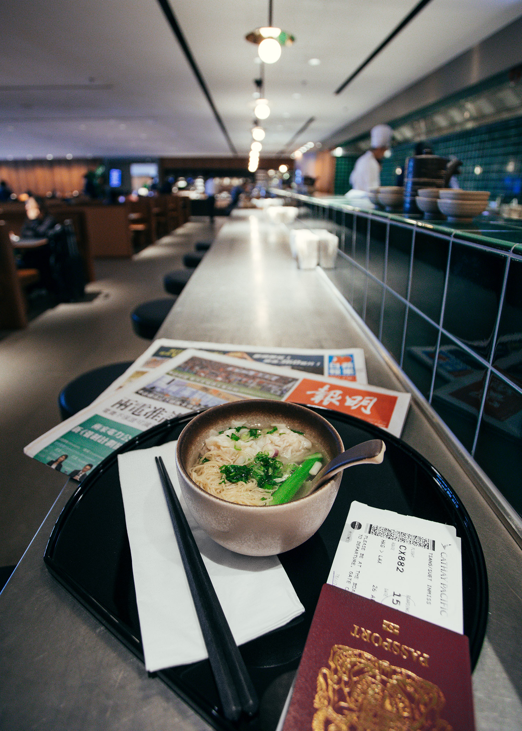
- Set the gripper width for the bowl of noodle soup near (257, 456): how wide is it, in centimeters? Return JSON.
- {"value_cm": 13.0}
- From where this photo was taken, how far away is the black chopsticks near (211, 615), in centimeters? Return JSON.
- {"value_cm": 30.6}
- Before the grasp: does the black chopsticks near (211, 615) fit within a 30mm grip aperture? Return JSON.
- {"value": true}
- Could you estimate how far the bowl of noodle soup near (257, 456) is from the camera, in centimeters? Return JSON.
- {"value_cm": 39.7}
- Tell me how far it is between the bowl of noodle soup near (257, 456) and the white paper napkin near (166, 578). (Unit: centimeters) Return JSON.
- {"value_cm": 11.4}
